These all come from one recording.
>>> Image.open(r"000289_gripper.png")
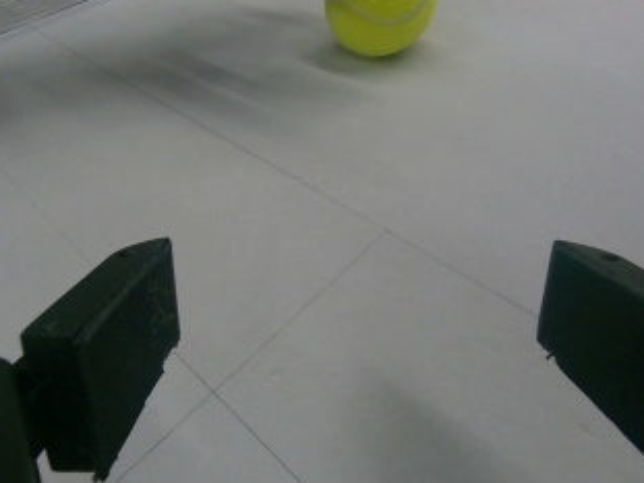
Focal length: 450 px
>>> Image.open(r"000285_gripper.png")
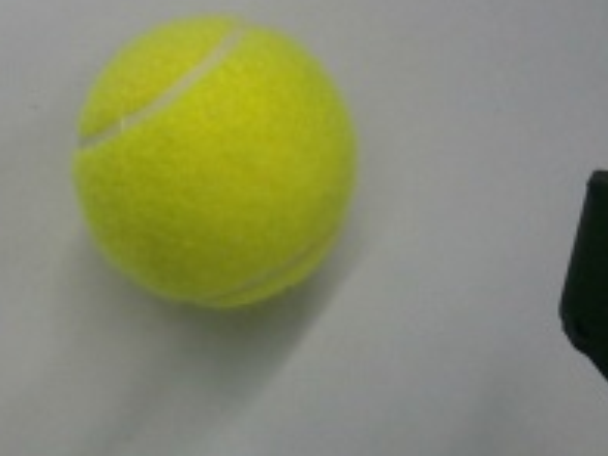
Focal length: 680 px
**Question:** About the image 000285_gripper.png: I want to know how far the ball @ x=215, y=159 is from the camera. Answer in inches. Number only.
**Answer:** 5.1

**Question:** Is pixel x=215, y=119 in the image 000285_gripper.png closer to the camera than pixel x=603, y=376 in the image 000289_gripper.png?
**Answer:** No.

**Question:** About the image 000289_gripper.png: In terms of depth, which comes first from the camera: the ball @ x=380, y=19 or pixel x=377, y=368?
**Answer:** pixel x=377, y=368

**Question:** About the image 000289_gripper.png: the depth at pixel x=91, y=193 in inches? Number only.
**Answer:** 8.7

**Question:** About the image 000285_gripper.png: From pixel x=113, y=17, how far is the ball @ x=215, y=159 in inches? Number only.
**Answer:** 4.3

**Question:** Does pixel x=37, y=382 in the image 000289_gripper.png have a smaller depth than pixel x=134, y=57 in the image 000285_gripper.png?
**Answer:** Yes.

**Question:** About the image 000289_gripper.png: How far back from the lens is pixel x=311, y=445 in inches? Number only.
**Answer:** 5.4

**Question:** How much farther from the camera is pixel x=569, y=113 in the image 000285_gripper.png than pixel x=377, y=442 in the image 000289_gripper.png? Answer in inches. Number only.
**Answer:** 3.7

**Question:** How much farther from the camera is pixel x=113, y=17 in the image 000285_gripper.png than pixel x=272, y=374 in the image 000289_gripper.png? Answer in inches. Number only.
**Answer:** 2.4

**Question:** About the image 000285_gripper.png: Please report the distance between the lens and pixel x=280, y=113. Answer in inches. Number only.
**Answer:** 5.3

